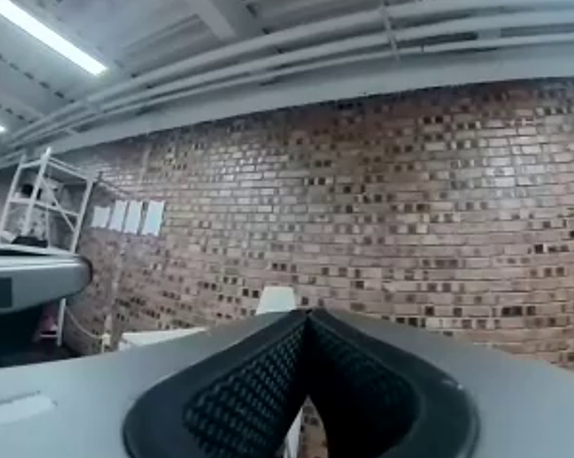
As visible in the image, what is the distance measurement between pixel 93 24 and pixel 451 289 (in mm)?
3324

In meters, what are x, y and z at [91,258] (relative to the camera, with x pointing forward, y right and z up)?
(2.630, -1.902, -0.353)

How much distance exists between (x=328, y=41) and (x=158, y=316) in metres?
2.396

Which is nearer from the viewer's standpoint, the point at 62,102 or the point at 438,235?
the point at 438,235

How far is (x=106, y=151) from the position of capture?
116.01 inches

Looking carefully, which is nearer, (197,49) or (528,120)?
(528,120)

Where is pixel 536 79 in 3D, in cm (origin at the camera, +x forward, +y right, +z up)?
(125.6, 155.3, 85.8)

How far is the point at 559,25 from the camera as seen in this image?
40.53 inches

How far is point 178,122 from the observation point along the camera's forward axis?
2471mm

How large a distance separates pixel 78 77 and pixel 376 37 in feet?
10.617

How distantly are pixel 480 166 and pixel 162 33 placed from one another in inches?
101.85

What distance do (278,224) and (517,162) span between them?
1.461 meters

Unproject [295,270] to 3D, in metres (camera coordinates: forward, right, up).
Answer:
(1.739, 0.050, -0.247)

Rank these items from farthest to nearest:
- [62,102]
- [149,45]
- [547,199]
[62,102] → [149,45] → [547,199]

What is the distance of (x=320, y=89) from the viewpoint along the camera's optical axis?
6.229 feet

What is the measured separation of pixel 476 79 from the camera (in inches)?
56.26

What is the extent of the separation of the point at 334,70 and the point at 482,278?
5.506ft

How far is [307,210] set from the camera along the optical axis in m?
1.776

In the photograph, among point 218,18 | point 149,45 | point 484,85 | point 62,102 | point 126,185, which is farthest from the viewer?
point 62,102

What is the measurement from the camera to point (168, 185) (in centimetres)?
235.1

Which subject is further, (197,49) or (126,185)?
(126,185)

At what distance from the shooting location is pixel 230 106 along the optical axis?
2230 millimetres

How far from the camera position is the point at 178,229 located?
7.207 feet
